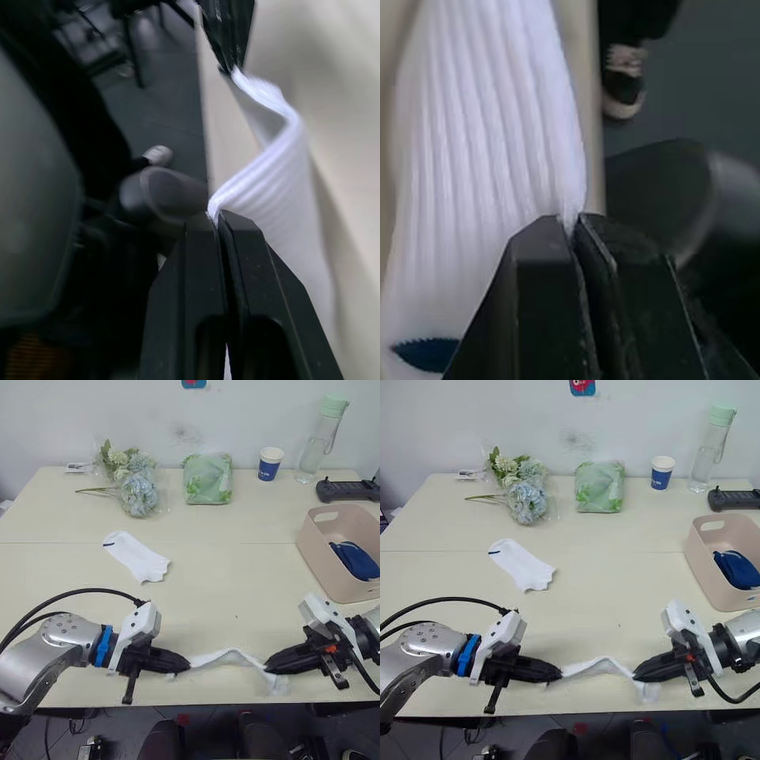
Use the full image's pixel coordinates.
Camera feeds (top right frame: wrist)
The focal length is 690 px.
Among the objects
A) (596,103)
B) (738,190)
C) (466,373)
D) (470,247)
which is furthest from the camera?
(738,190)

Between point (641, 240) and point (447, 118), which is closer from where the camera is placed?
point (641, 240)

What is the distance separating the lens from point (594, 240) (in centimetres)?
8.2

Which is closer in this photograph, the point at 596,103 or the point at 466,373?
the point at 466,373

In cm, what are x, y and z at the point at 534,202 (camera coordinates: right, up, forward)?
(-0.5, -0.2, 10.2)

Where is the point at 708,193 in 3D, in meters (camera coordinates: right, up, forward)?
(0.068, -0.001, 0.355)

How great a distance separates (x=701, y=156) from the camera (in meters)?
0.37

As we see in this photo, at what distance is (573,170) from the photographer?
4.01 inches

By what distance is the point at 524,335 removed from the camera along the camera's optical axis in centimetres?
6.6

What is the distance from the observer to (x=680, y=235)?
0.35m

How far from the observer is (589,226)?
86 mm

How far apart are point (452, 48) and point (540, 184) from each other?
30 mm

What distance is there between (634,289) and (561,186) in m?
0.03

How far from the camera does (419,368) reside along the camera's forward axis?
108mm

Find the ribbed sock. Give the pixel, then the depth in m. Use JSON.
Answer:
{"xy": [482, 125], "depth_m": 0.108}

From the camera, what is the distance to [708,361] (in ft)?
0.22

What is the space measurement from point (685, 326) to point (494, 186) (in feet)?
0.14

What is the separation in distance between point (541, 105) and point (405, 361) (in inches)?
1.80
